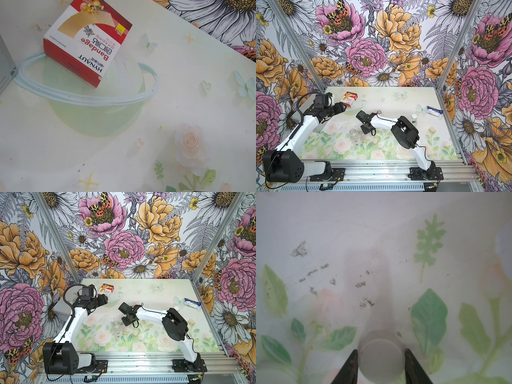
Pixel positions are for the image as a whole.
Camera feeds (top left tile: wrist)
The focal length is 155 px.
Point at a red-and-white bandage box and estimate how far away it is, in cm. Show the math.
Pixel: (86, 40)
Opposite edges: (66, 68), (108, 4)
Span in pixels = sqrt((108 - 66)^2 + (68 - 4)^2) = 77 px
Actual span: about 13.7 cm
Distance from the camera = focal length * actual span / span in pixels = 155 * 13.7 / 77 = 27.6 cm
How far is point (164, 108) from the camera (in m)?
0.35
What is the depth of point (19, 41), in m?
0.26
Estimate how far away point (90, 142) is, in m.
0.27
